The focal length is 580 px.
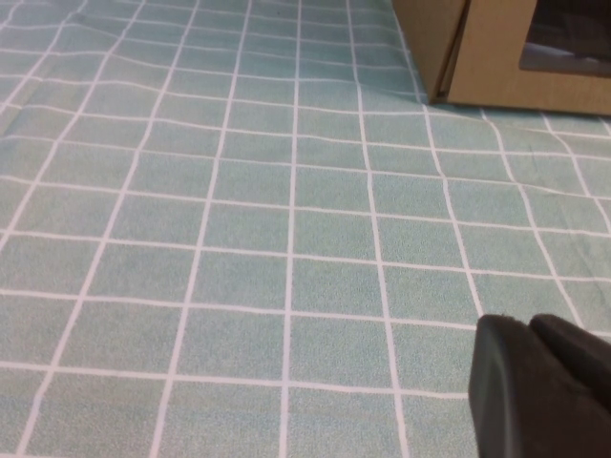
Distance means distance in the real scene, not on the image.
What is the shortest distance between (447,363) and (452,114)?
0.224 metres

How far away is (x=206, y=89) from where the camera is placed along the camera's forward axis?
0.415 m

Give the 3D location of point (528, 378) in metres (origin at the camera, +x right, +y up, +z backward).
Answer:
(0.035, -0.022, -0.089)

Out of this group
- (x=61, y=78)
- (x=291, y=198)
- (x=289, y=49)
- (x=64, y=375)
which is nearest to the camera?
(x=64, y=375)

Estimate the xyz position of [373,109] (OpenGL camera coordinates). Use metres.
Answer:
(0.054, 0.092, -0.418)

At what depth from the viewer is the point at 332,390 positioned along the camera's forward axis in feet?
0.792

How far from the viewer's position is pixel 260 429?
0.225m

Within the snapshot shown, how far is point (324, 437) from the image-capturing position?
0.226m

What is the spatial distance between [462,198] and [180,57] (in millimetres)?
242

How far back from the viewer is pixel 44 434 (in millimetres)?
215

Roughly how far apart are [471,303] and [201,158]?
17.7 cm

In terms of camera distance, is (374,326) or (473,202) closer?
(374,326)

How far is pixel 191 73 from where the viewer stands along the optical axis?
429 millimetres

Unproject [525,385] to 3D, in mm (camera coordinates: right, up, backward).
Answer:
(34, -22, -87)

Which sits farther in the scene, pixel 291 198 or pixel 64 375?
pixel 291 198

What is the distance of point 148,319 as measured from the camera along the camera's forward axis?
25.9 centimetres

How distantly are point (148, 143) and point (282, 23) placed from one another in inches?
8.67

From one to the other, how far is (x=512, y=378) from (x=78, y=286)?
22.3cm

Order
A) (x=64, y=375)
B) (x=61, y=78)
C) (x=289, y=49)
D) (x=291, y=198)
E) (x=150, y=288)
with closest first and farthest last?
(x=64, y=375) < (x=150, y=288) < (x=291, y=198) < (x=61, y=78) < (x=289, y=49)

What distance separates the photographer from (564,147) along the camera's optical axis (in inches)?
15.91

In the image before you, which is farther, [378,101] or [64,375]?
[378,101]

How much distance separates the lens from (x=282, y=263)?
0.293 meters

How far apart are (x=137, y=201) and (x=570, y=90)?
12.31 inches
